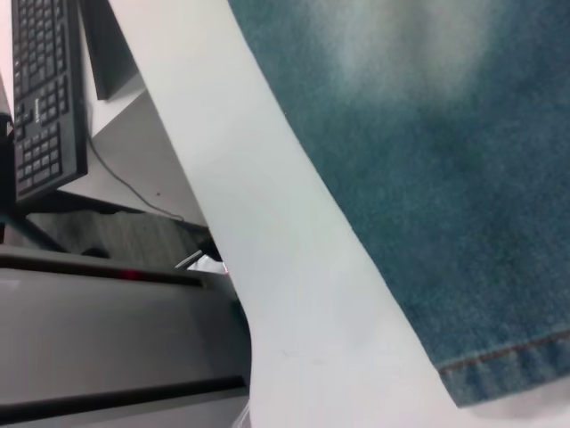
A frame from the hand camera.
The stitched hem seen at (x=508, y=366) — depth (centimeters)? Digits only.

20.9

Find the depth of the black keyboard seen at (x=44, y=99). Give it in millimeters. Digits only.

731

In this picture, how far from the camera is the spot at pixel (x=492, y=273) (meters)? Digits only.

0.220

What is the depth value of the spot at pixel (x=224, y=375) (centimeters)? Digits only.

65.6

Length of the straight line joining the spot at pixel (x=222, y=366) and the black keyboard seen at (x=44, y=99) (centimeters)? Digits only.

42.5

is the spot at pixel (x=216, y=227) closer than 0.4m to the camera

Yes.

